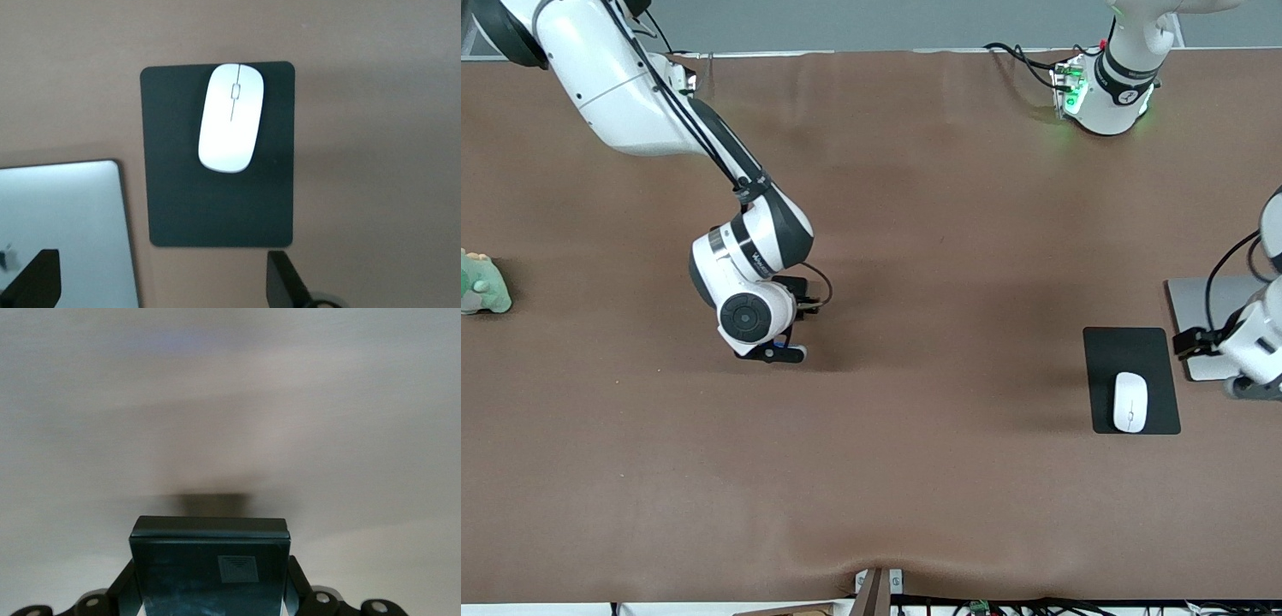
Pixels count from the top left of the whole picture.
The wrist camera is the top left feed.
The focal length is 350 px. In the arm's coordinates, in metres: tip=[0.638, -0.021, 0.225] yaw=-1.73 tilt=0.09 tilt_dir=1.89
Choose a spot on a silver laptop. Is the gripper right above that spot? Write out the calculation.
Silver laptop: pixel (2, 222)
Going straight down, the gripper lands at: (193, 164)
Offset right in the picture ≈ -0.227 m
Offset up in the picture ≈ -0.068 m
Picture right, in the arm's axes = (cos(yaw), sin(yaw)) = (cos(-1.73), sin(-1.73)) = (-0.159, -0.987)
Picture up, in the arm's axes = (-sin(yaw), cos(yaw)) = (0.987, -0.159)
Move = offset right × picture right + offset up × picture up = -0.227 × (-0.159, -0.987) + (-0.068) × (0.987, -0.159) = (-0.031, 0.235) m
Goal = tip + move = (0.638, -0.021) + (-0.031, 0.235) = (0.607, 0.214) m
Distance to move = √((-0.031)² + 0.235²) = 0.237 m
Lined up (within 0.02 m)? 0.237 ≥ 0.02, so no
